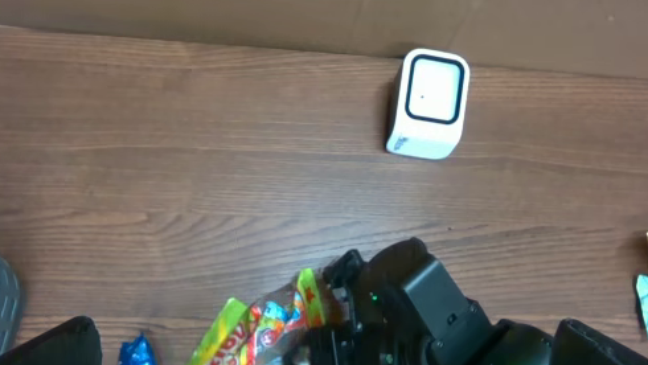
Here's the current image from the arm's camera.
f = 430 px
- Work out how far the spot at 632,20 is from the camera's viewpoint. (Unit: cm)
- approximately 58.5 centimetres
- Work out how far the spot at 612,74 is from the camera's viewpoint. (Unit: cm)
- approximately 70.2 centimetres
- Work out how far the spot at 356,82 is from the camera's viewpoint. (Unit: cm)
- approximately 63.1 centimetres
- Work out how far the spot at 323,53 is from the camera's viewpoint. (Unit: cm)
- approximately 64.0 centimetres
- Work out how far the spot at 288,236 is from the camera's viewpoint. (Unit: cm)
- approximately 53.9 centimetres
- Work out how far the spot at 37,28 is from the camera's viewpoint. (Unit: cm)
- approximately 58.4 centimetres
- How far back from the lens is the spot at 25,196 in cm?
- approximately 50.8 centimetres
